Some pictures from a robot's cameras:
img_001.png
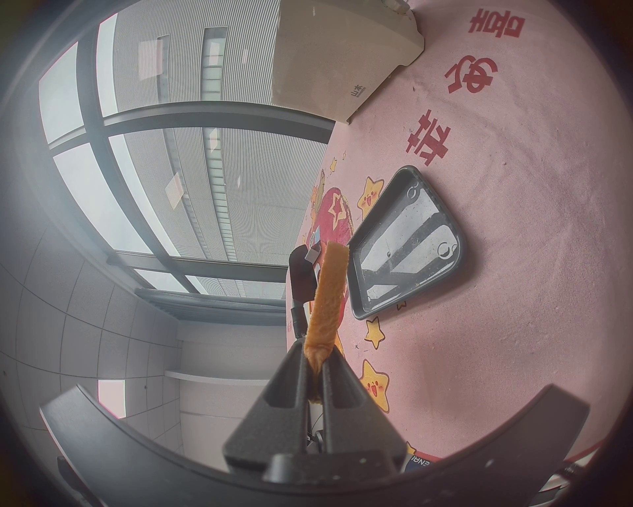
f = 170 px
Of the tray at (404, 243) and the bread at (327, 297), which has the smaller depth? the bread
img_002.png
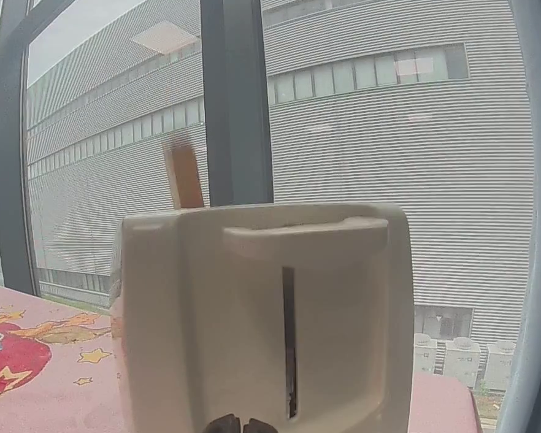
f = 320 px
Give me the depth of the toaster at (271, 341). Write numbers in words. ten centimetres
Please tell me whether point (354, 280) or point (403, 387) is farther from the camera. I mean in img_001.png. point (354, 280)
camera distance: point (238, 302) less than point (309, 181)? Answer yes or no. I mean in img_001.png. no
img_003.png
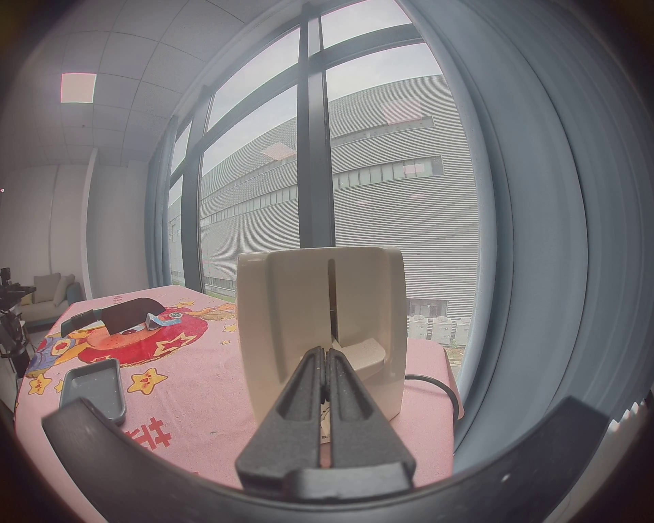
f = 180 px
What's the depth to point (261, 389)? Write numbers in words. nine centimetres
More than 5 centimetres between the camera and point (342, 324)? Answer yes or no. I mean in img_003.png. yes
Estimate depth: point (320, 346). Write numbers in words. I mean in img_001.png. six centimetres
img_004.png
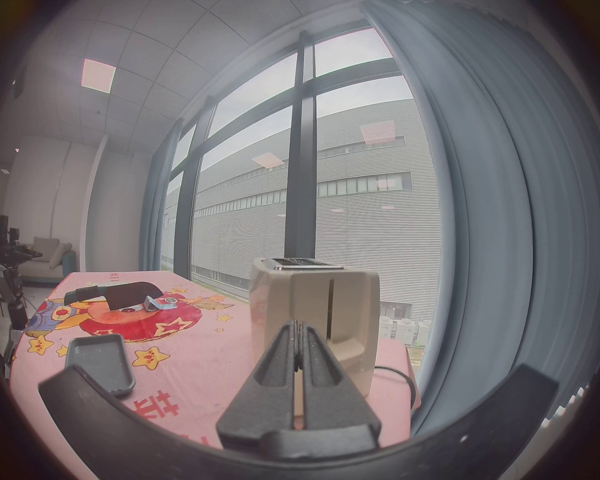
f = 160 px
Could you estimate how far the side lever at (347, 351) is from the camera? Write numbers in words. thirteen centimetres
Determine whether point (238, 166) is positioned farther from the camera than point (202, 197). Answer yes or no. no
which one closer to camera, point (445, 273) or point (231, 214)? point (445, 273)
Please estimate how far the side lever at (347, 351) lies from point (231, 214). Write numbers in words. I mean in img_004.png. one hundred twenty-one centimetres
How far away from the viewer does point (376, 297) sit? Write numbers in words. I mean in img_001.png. eighteen centimetres
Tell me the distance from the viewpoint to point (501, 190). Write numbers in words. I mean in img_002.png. forty-seven centimetres
